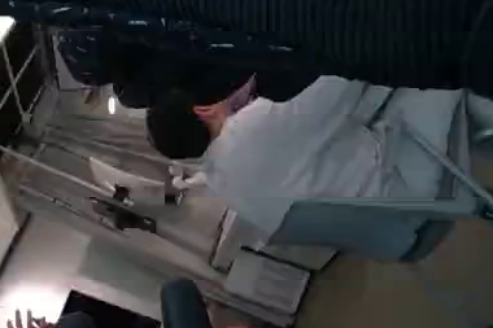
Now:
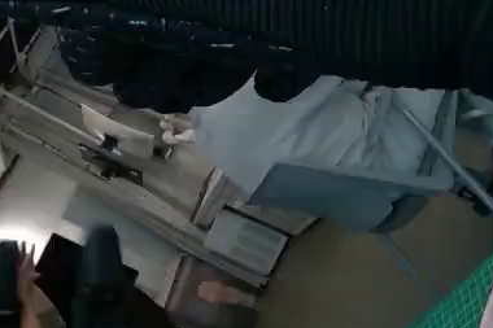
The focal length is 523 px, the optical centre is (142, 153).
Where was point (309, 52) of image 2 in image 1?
on the gripper
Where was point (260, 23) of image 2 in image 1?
on the gripper
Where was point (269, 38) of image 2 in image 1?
on the gripper
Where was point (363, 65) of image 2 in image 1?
on the gripper
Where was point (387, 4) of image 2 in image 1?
on the gripper
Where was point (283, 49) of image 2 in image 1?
on the gripper
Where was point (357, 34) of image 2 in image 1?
on the gripper
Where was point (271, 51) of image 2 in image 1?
on the gripper
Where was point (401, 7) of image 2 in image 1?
on the gripper
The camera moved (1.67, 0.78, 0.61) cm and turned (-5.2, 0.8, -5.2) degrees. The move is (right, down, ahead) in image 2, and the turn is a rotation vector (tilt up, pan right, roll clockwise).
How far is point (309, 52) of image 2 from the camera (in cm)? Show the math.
Same point in image 1: it moves with the camera, so can't triangulate
Depth by eye ≈ 8.5 cm
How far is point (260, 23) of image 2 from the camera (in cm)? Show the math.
Same point in image 1: it moves with the camera, so can't triangulate
Depth by eye ≈ 8.4 cm
